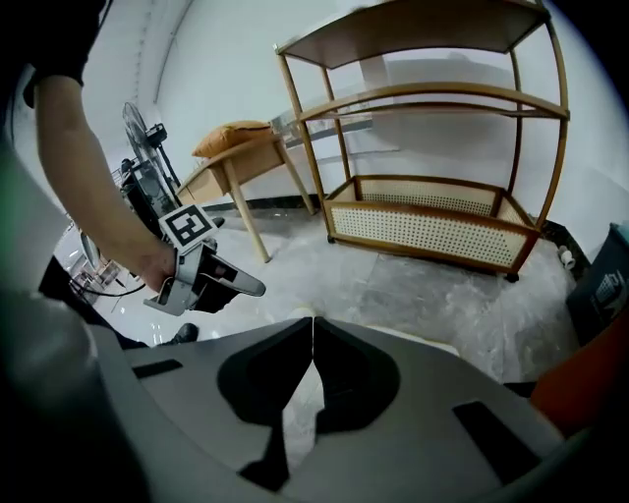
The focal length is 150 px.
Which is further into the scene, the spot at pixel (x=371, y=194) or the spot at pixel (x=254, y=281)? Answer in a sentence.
Of the spot at pixel (x=371, y=194) and the spot at pixel (x=254, y=281), the camera is farther from the spot at pixel (x=371, y=194).
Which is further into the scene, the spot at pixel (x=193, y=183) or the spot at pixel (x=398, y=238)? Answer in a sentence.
Of the spot at pixel (x=193, y=183) and the spot at pixel (x=398, y=238), the camera is farther from the spot at pixel (x=193, y=183).
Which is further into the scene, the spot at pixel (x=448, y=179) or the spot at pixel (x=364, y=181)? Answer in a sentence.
Of the spot at pixel (x=448, y=179) and the spot at pixel (x=364, y=181), the camera is farther from the spot at pixel (x=364, y=181).
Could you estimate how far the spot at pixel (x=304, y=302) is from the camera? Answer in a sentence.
In this image, the depth of the spot at pixel (x=304, y=302) is roughly 17.1 inches.
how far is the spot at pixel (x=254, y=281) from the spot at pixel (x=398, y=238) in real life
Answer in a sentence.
Between the spot at pixel (x=398, y=238) and the spot at pixel (x=254, y=281), the distance is 15.7 inches.
